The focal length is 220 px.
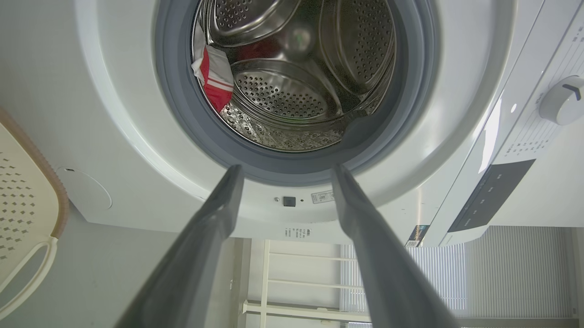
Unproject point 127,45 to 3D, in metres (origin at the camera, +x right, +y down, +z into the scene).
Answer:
(-0.202, -0.137, 0.270)

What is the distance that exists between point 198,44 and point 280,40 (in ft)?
1.007

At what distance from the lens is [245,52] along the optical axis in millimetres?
624

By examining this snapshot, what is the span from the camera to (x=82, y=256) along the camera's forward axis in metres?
0.492

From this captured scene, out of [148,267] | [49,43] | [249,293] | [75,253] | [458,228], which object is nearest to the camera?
[49,43]

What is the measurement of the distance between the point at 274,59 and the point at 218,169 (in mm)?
398

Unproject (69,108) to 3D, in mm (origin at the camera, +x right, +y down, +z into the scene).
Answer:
(-314, -68, 306)

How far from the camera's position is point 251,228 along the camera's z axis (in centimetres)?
42.2

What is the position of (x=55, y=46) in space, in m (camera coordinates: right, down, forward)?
(-0.286, -0.134, 0.256)

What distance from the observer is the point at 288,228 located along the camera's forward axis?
41.5 centimetres

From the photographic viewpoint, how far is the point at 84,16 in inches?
9.50

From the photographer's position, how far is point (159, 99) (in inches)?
12.19

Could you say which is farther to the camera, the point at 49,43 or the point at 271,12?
the point at 271,12

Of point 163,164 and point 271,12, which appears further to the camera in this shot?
point 271,12

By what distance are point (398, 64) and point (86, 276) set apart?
762 mm

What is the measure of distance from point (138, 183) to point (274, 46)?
0.470 m

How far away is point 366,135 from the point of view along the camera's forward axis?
341mm

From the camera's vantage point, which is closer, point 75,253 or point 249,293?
point 75,253

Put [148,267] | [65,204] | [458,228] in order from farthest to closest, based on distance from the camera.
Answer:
[148,267] > [458,228] > [65,204]

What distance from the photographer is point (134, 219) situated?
448mm

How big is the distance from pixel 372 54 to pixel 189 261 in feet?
2.074

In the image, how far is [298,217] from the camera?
40.8 centimetres

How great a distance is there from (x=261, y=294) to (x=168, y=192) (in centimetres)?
249.5
